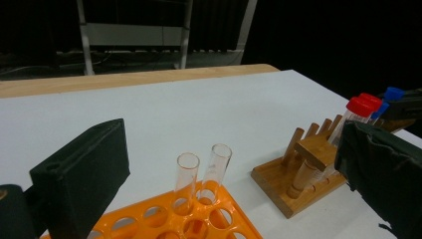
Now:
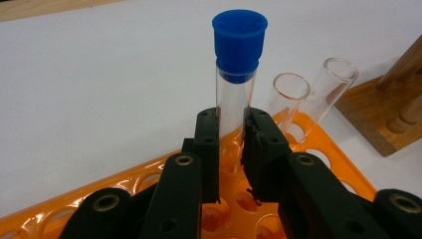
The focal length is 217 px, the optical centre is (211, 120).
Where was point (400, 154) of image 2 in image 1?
[299, 216]
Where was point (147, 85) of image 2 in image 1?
hidden
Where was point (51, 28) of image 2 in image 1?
[16, 107]
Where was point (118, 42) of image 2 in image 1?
[78, 122]
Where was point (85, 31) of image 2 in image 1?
[49, 111]
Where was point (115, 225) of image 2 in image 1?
on the gripper
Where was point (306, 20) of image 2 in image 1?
[236, 112]
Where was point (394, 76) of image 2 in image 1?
[289, 155]
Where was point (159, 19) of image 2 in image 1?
[118, 105]
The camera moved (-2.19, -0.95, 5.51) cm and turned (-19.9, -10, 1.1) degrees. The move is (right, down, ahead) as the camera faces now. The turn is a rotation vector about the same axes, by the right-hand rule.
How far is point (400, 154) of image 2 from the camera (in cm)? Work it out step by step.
Match in image 1: (299, 216)
Lens distortion: small
Without the rotation = (299, 216) rotated by (19.9, 10, -1.1) degrees = (338, 137)
Shift in x = 338 - 400 = -62 px
Pixels from centre = 338 - 211 = 127 px
Depth = (focal length · move right - pixels from centre · move ahead) / shift = (217 · (-2.19) - 127 · 5.51) / (-62) = (-475.23 - 699.77) / (-62) = -1175 / (-62) = 19.0 cm
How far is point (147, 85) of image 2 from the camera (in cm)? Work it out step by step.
Match in image 1: hidden, so can't triangulate
Depth by eye ≈ 21.9 cm
